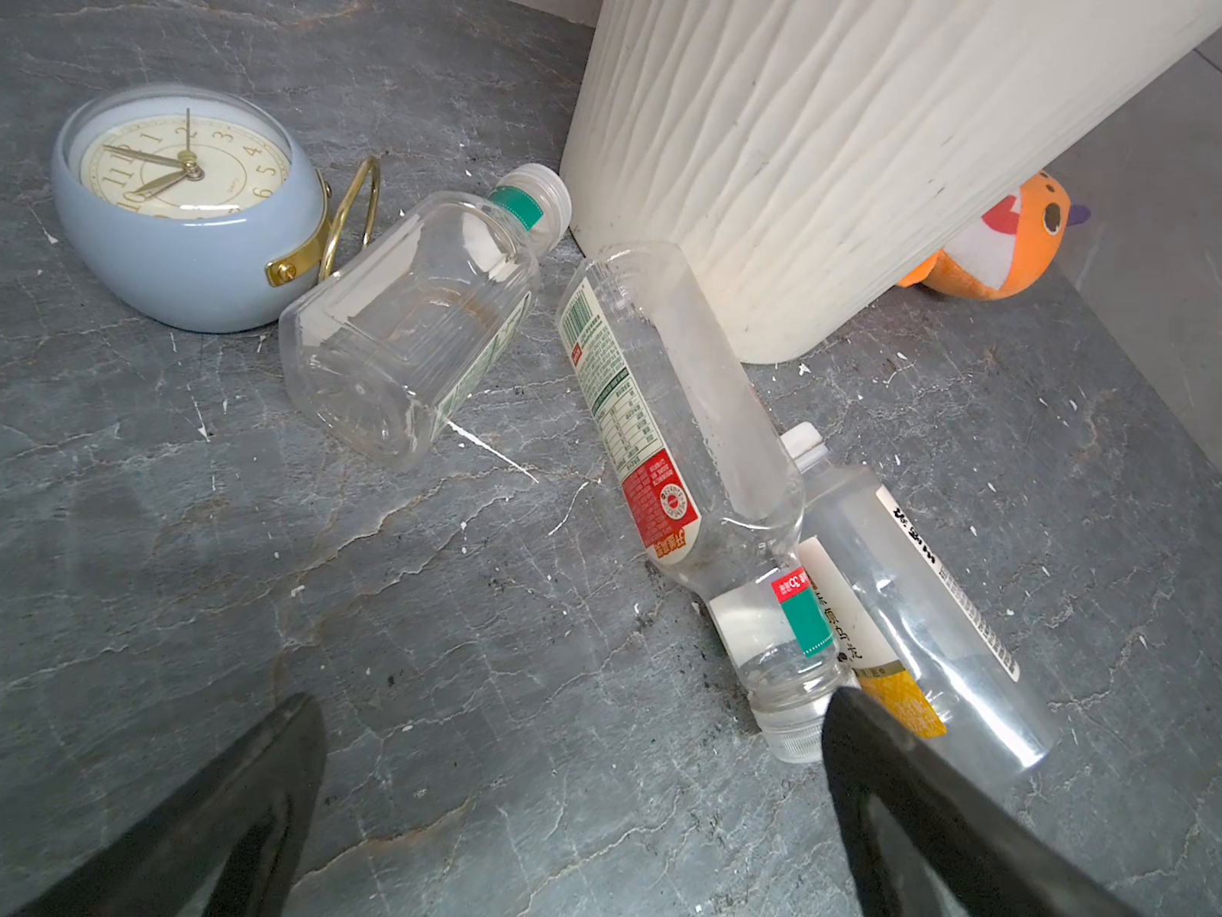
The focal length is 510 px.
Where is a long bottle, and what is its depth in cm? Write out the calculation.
Pixel: (706, 469)
Edges: (640, 539), (793, 463)
Size in the image = sqrt((793 - 640)**2 + (539 - 463)**2) = 171 px
Actual size ~ 6.9 cm
Distance from the camera = focal length * actual size / size in the image = 510 * 6.9 / 171 = 20.6 cm
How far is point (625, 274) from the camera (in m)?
0.226
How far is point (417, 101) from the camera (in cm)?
33.0
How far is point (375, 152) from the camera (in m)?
0.295
